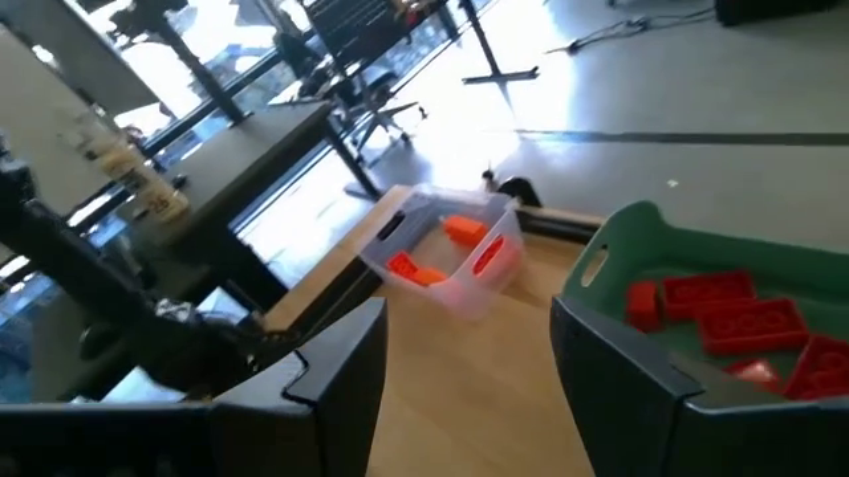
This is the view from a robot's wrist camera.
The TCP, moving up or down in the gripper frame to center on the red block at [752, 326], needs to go 121 mm down.
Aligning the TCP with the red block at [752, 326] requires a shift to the right.
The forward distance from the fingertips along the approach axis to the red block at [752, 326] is 187 mm.
